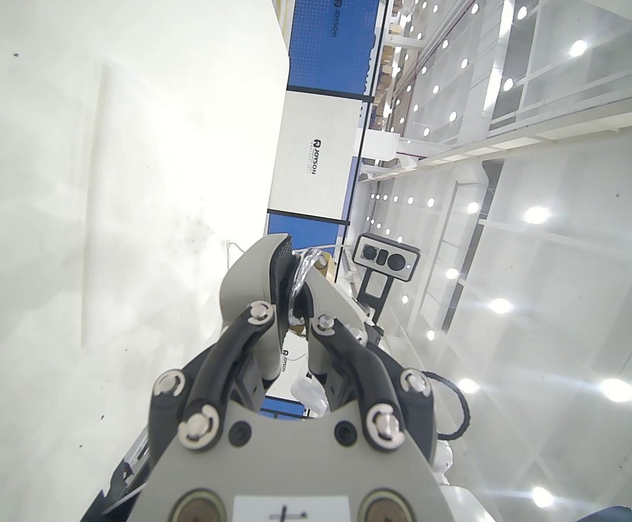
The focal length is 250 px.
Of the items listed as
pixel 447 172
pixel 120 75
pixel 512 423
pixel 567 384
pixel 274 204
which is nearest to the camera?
pixel 120 75

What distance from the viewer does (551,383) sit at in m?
5.034

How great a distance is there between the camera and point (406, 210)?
10.186 meters

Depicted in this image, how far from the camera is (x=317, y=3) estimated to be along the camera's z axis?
2.436 metres

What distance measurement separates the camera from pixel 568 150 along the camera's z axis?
206.15 inches

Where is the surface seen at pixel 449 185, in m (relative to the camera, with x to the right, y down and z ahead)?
(4.368, -2.470, 8.332)

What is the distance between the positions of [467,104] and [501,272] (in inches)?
200.46

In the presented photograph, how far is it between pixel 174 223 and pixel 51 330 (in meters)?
0.147

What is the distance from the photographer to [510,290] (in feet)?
20.358

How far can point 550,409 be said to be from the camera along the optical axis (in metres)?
4.975

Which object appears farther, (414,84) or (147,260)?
(414,84)

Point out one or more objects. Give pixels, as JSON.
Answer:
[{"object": "lock", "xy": [304, 264]}]

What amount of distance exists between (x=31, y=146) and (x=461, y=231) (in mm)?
9116

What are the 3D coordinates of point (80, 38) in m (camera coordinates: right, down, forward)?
(-0.131, -0.124, 0.116)

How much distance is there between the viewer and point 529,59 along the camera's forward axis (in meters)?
5.772

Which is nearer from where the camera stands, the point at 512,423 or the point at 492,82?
the point at 512,423

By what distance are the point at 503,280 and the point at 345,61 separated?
20.911 ft

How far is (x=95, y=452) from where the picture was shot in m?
0.201
